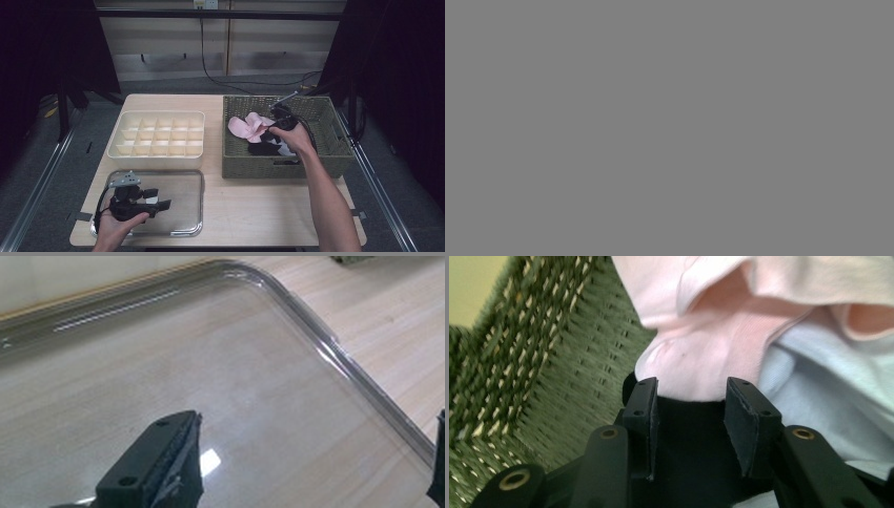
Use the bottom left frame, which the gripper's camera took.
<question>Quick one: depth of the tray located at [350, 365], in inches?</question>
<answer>Depth: 8.4 inches.</answer>
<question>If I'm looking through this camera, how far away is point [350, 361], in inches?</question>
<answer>Close to 8.4 inches.</answer>
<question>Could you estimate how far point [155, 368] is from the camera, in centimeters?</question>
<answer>Depth: 18.6 centimeters.</answer>
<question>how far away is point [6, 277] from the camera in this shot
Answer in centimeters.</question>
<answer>16.6 centimeters from the camera.</answer>
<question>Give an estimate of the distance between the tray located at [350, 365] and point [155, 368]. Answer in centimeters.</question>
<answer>Around 10.3 centimeters, point to point.</answer>
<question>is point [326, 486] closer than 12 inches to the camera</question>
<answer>yes</answer>
